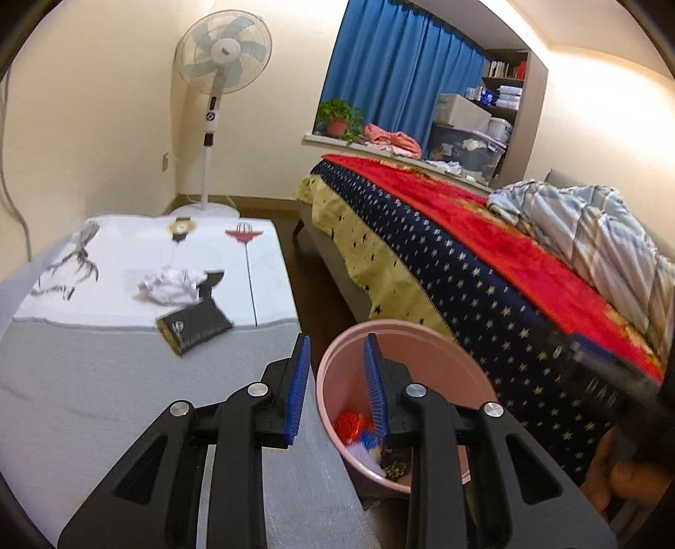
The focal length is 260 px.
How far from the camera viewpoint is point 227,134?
122.1 centimetres

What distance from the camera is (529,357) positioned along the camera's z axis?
0.821ft

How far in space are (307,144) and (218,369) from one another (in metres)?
1.49

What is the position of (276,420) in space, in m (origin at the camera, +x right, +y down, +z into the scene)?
(-0.019, 0.044, 0.069)

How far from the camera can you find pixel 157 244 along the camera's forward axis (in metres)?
0.40

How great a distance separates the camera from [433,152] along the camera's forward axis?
7.385 feet

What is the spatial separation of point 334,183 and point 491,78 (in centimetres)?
269.1

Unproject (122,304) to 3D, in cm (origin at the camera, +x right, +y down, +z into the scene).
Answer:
(-29.1, 4.0, 26.2)

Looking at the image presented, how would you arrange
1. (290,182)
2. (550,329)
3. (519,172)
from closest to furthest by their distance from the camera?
(550,329) < (290,182) < (519,172)

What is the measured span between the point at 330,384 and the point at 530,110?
295.0cm

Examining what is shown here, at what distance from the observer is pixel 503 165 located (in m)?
1.97

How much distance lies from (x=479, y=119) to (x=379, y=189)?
2.23 metres

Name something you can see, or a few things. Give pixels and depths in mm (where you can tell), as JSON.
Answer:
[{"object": "table", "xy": [105, 381]}, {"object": "crumpled white paper", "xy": [171, 285], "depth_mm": 292}, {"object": "pink trash bin", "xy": [422, 338], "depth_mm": 376}, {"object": "standing fan", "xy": [211, 106], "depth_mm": 941}, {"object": "dark flat packet", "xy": [196, 328], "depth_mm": 271}]

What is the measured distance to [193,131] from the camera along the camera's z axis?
1.14 metres

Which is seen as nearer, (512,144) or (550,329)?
(550,329)

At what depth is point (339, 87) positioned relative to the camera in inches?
69.68

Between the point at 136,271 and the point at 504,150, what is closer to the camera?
the point at 136,271

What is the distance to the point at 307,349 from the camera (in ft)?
0.36
